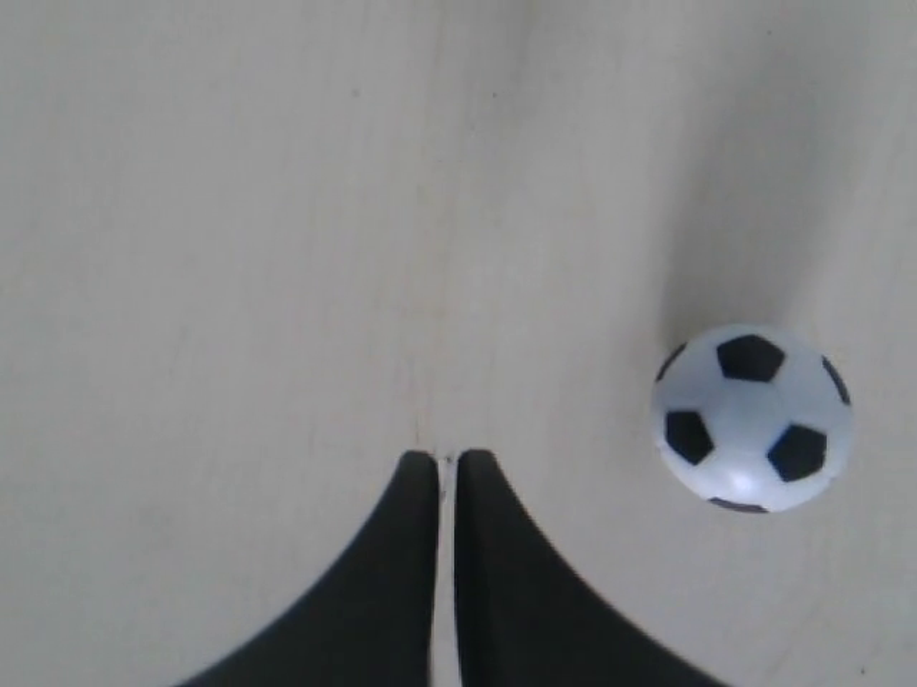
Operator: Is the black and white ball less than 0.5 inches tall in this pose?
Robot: no
